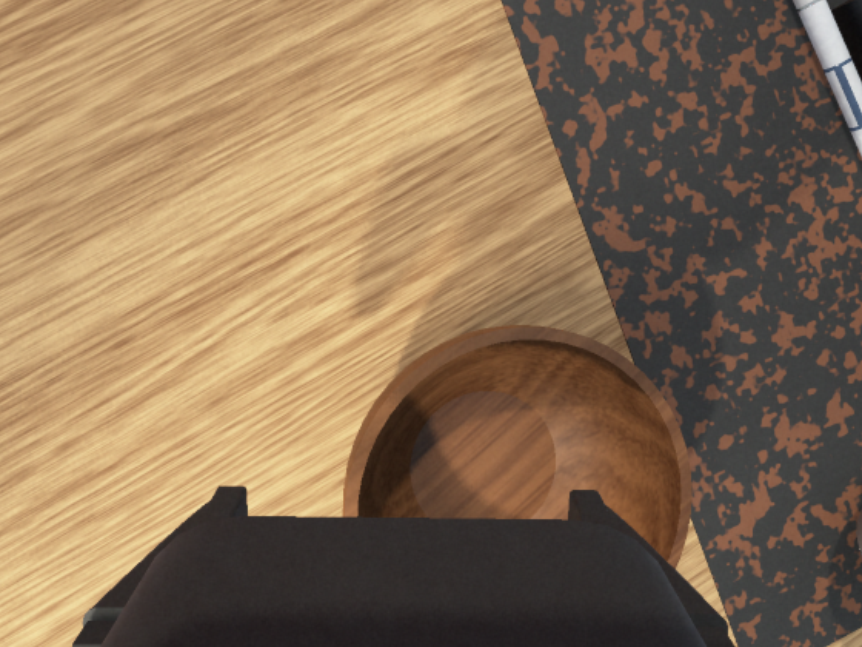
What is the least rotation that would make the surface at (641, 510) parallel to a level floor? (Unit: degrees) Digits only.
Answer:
73
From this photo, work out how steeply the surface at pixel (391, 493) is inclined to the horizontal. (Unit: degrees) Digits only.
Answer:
42
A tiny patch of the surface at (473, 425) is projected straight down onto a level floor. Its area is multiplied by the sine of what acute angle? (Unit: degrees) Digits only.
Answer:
90
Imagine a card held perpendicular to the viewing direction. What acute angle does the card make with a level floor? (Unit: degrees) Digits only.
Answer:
13
